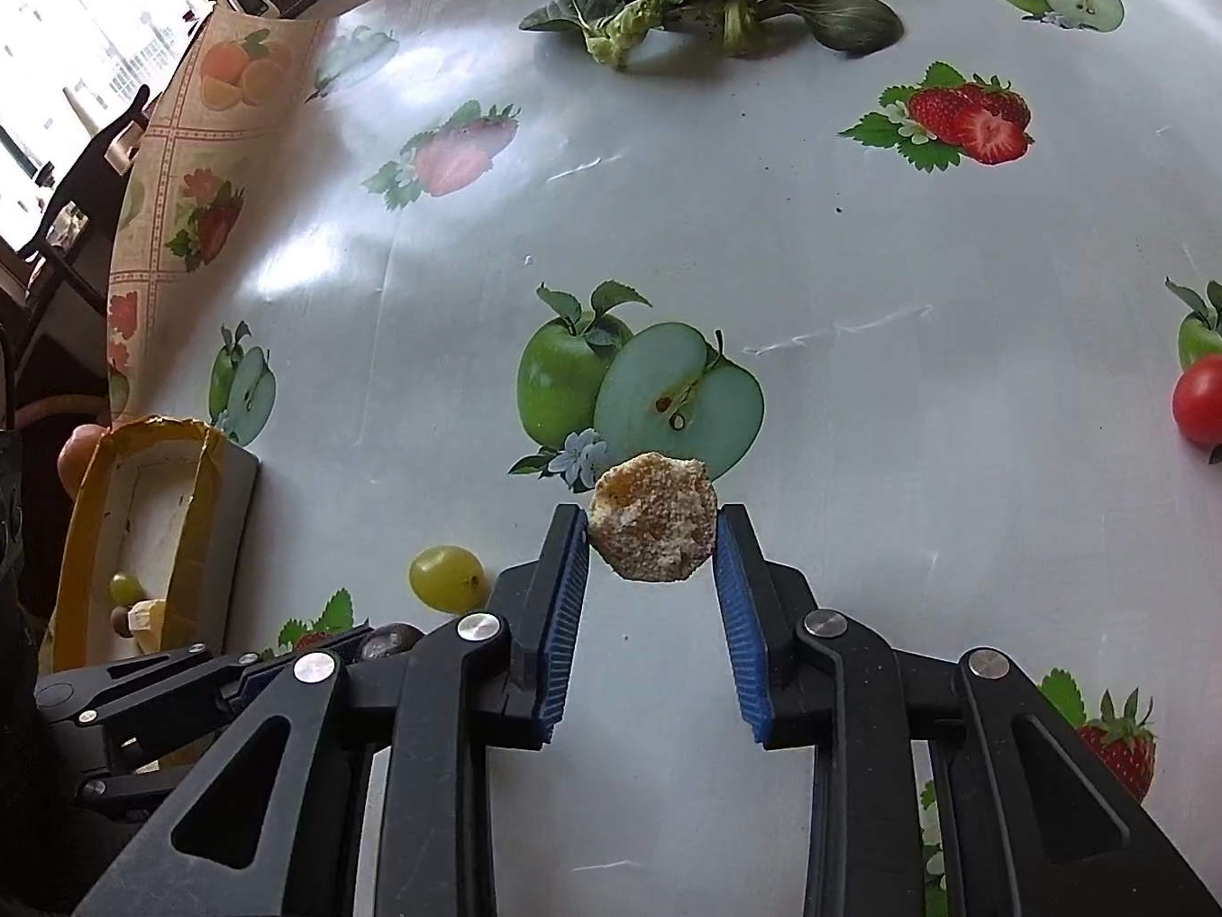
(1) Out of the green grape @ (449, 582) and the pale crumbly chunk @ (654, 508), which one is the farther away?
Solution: the green grape
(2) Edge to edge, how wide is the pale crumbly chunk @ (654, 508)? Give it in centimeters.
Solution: 2.8 centimeters
